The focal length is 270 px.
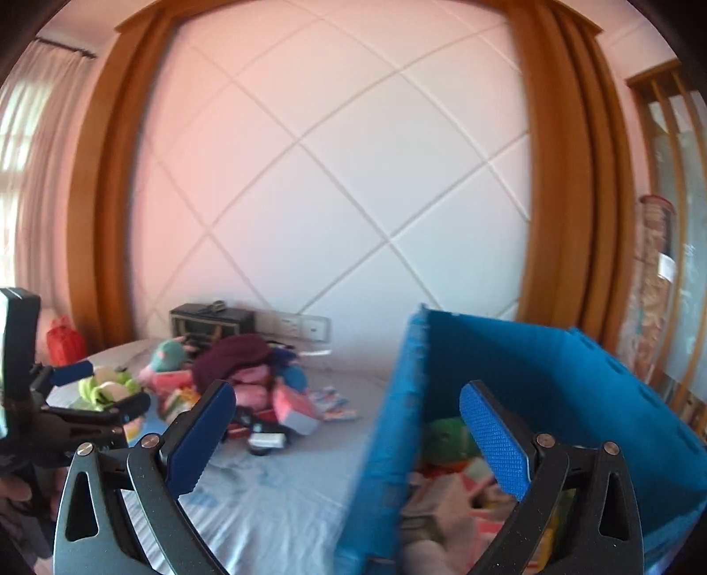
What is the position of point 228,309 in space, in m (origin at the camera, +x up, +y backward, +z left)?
(-0.025, -0.808, 0.379)

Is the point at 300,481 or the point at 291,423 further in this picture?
the point at 291,423

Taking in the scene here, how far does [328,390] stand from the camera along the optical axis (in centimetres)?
69.5

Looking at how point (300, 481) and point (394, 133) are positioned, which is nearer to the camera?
point (300, 481)

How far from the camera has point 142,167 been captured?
76.5 cm

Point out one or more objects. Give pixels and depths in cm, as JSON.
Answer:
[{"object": "blue plastic crate", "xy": [552, 376], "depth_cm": 48.6}, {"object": "green plush", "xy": [446, 438], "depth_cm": 36.2}]

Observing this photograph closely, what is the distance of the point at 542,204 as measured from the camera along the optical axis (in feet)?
1.922

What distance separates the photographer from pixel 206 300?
86.0cm

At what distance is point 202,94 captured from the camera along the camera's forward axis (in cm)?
68.6

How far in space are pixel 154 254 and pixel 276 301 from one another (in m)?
0.543

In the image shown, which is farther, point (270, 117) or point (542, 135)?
point (270, 117)

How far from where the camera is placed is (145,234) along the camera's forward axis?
32.54 inches

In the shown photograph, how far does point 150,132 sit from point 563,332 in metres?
1.521

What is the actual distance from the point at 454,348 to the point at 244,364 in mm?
452

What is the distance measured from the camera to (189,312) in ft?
2.459

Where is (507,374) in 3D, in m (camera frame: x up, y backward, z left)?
(-0.167, -0.534, -0.367)

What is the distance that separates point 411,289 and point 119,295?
109.1cm

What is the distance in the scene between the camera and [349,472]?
454 millimetres
